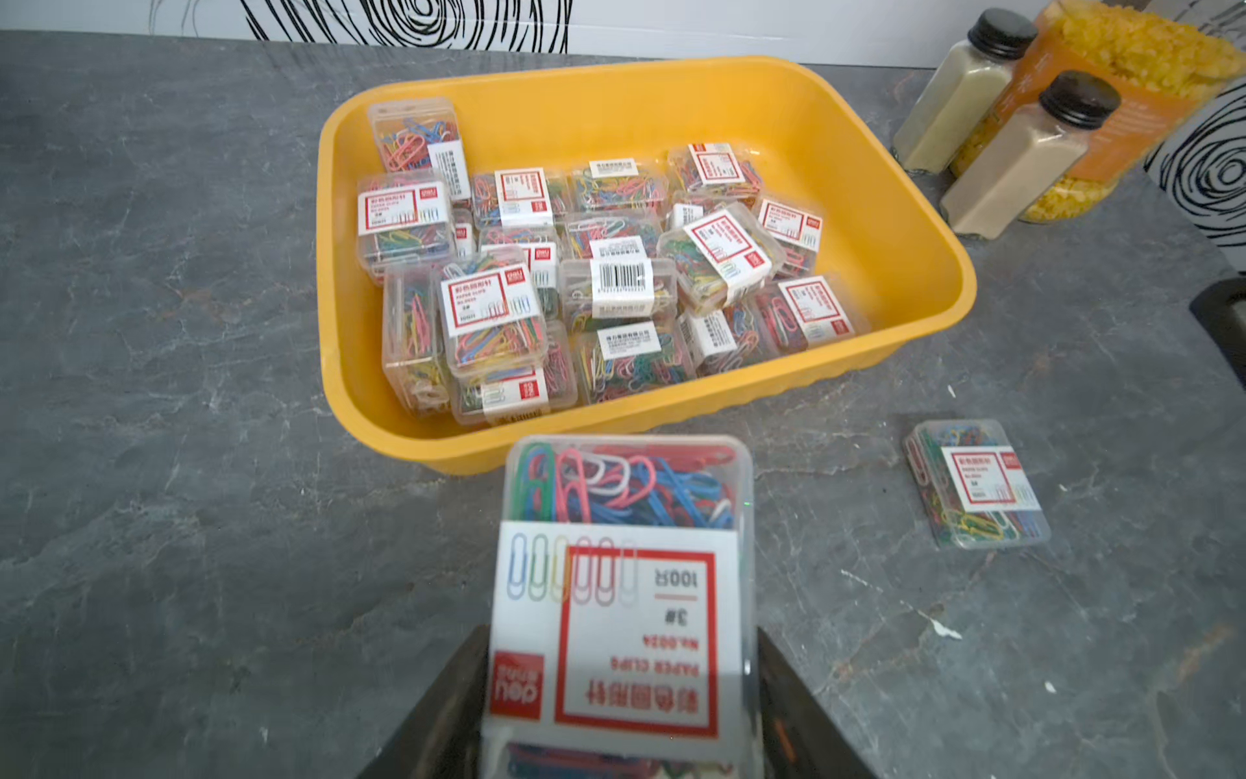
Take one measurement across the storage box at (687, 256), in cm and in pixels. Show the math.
Actual size ≈ 35.4 cm
Edge pixels: (317, 289), (952, 233)
Size in the image = sqrt((952 - 317)^2 + (289 - 233)^2) = 637 px
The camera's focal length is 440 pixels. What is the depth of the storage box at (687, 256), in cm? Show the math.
Depth = focal length * actual size / size in the image = 440 * 35.4 / 637 = 24.5 cm
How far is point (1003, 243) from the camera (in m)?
0.377
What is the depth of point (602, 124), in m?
0.333
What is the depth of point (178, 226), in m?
0.304
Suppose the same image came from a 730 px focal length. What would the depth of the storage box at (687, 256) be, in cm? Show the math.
Depth = focal length * actual size / size in the image = 730 * 35.4 / 637 = 40.6 cm
